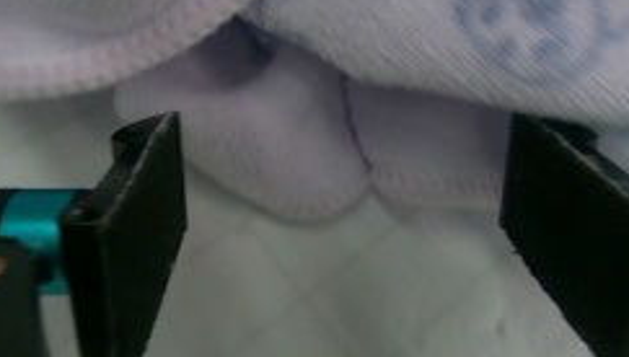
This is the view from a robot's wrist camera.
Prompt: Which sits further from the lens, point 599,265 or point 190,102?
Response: Point 190,102, by depth.

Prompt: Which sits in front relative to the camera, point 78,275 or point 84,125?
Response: Closer: point 78,275

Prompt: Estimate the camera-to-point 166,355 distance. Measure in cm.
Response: Its depth is about 10.2 centimeters.

